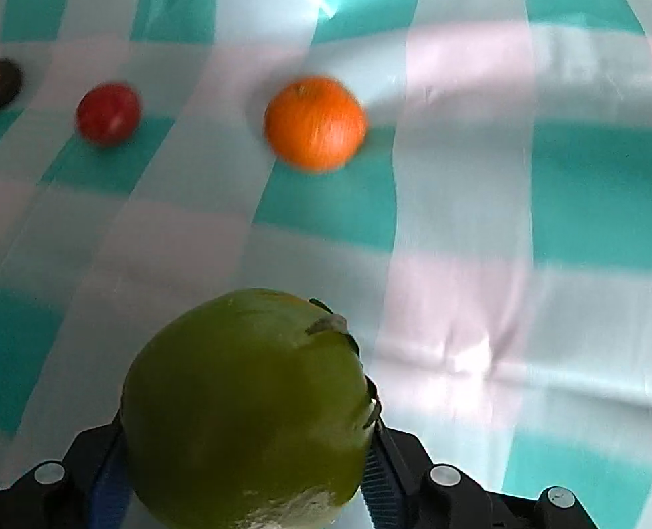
If I'm looking through this camera, how far away is the large green fruit at (246, 418)? Report lengths in cm. Round it. Leave out the unit. 7
If I'm looking through this camera, how far away is pixel (209, 148)? Report lengths in cm. Round it. Leave out the unit. 18
If I'm looking through this camera, how far away is pixel (363, 509)? Report lengths in cm. Round it. Leave out the unit. 11
If I'm looking through this camera, how far away is pixel (61, 55)? Report lengths in cm. Round it. Leave out the unit. 20
If I'm looking through this camera, how far away is pixel (545, 253)? Report lengths in cm. Round it. Leave out the unit. 12
